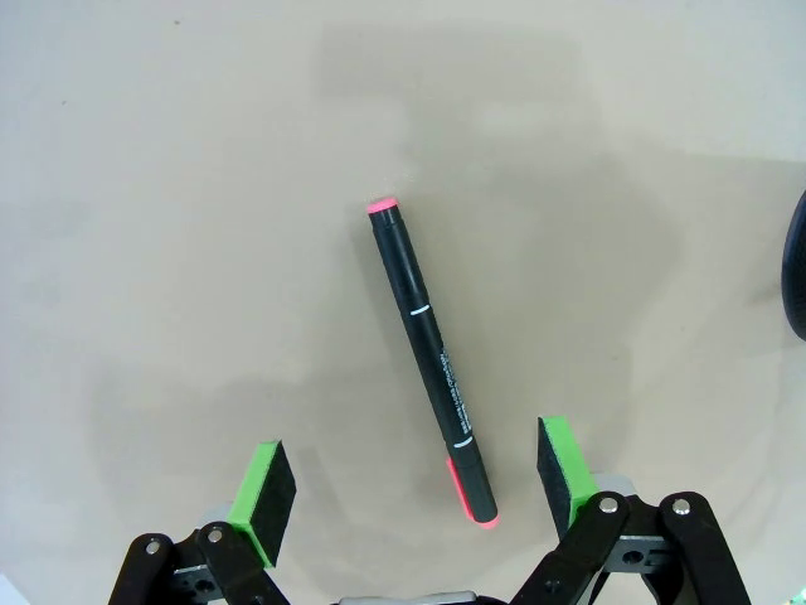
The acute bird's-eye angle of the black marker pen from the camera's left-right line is 72 deg.
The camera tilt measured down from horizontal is 70 deg.
